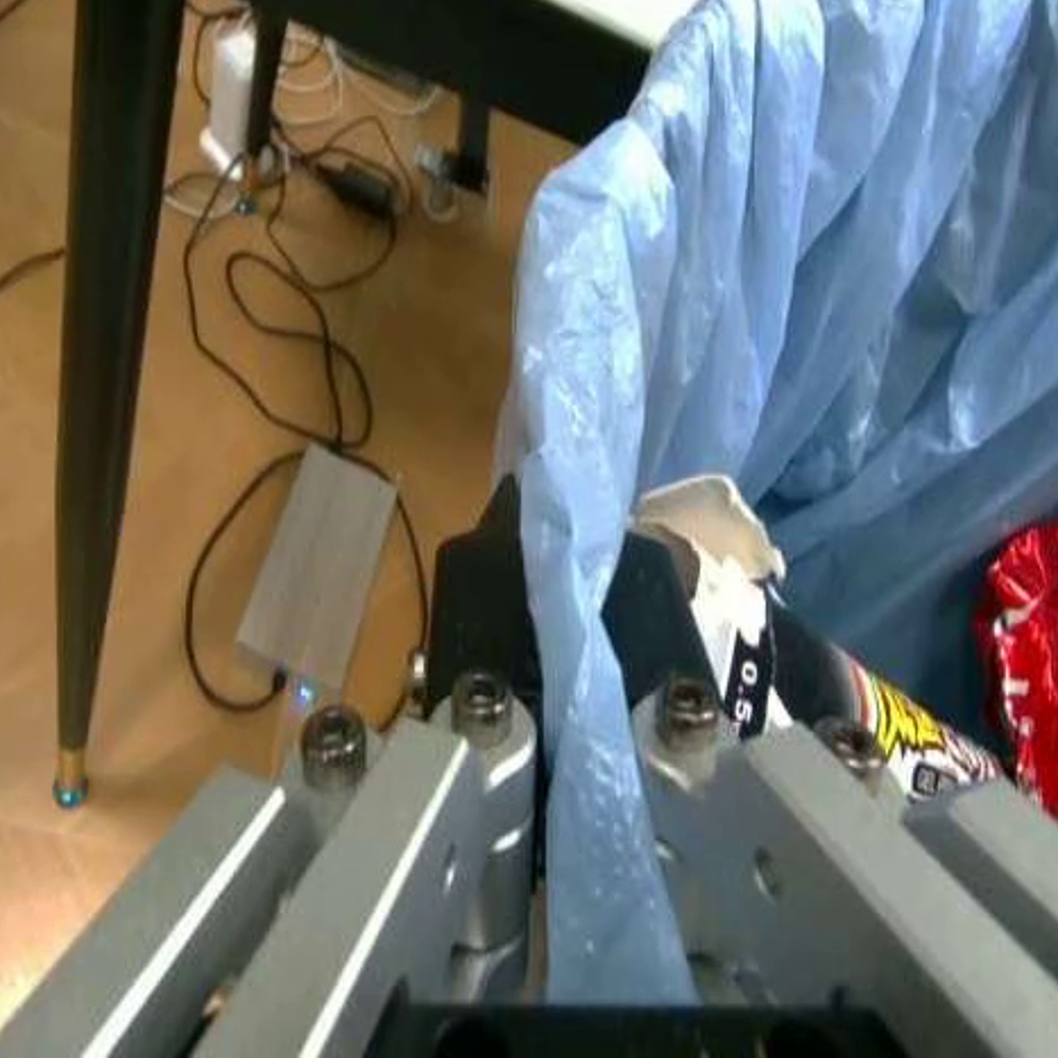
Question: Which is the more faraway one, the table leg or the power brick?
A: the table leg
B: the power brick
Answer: B

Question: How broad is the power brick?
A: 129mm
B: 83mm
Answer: A

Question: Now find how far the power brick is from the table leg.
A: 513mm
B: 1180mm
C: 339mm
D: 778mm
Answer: A

